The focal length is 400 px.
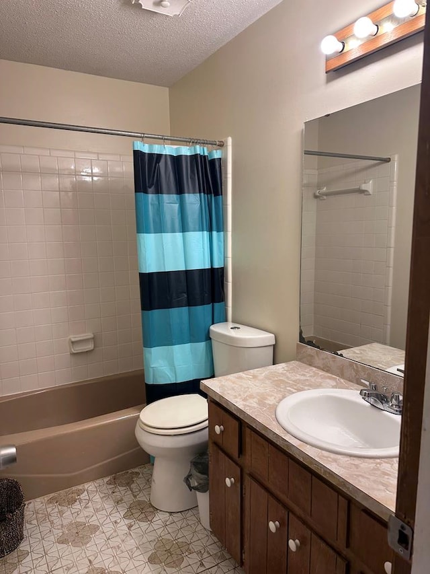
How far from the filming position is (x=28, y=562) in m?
1.78

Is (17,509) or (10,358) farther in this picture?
(10,358)

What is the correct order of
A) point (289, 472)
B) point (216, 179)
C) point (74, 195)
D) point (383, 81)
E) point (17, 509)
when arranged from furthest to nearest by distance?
point (74, 195)
point (216, 179)
point (17, 509)
point (383, 81)
point (289, 472)

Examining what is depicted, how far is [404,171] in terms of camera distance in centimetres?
146

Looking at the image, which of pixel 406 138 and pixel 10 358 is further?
pixel 10 358

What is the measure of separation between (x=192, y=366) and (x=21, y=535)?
3.83ft

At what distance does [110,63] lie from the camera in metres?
2.64

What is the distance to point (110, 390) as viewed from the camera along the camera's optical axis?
3055 millimetres

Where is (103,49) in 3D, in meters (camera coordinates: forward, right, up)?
(2.44, -0.68, 1.45)

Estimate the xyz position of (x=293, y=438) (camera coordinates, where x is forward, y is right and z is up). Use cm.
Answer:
(126, 25, -48)

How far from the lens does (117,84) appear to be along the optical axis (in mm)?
2922

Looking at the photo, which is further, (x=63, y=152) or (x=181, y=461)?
(x=63, y=152)

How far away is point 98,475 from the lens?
7.72 feet

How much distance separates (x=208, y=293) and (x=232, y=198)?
0.59 meters

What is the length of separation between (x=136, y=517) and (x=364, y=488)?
146 cm

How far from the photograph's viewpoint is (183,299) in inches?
92.4

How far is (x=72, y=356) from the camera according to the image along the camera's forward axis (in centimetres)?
296

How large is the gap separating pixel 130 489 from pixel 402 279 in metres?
1.84

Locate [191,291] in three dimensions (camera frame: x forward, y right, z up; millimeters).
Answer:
(2369, -141, -28)

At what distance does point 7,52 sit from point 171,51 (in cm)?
101

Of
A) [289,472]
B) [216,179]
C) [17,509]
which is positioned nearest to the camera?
[289,472]

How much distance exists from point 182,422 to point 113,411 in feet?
4.15

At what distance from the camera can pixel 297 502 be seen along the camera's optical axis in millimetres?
1253
